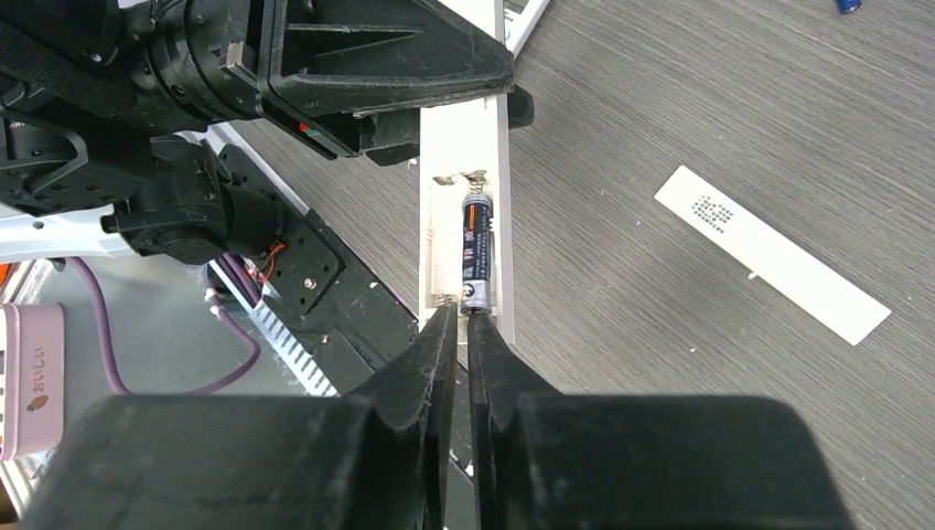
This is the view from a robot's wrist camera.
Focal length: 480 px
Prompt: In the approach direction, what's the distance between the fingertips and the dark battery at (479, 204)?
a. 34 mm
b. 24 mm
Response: a. 34 mm

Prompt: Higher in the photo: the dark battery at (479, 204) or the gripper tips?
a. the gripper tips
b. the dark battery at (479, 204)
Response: b. the dark battery at (479, 204)

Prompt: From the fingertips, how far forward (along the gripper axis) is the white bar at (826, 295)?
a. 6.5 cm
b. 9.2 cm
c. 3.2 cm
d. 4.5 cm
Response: b. 9.2 cm

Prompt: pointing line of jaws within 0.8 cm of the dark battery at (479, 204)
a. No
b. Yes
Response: a. No

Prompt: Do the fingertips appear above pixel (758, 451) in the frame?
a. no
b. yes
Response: b. yes

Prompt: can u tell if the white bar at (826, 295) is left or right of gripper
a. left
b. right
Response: b. right

